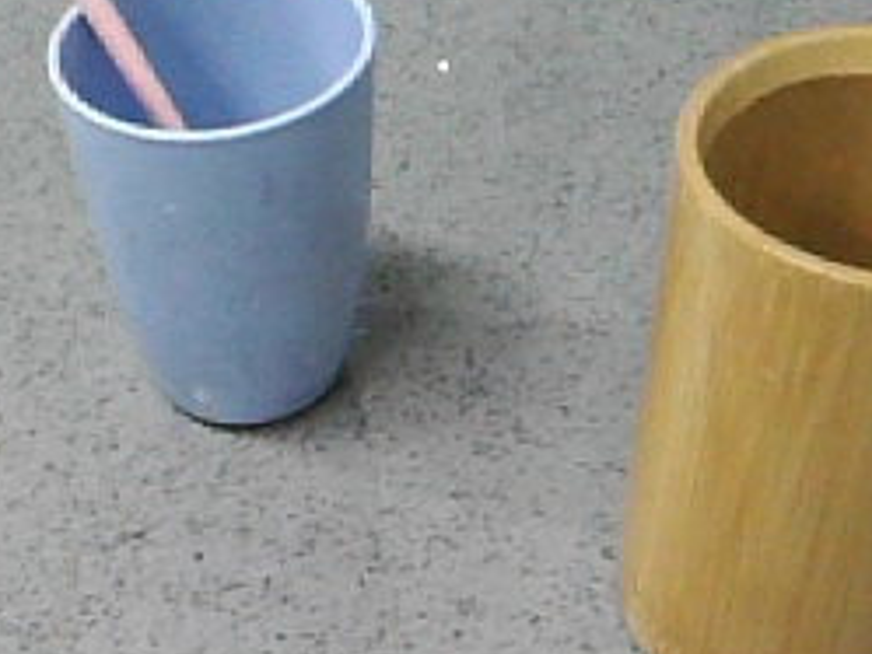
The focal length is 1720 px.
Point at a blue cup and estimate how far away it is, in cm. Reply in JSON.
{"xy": [236, 222], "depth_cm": 40.4}
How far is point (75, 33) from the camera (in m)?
0.425
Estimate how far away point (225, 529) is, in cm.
44.9
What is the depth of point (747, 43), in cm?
57.3
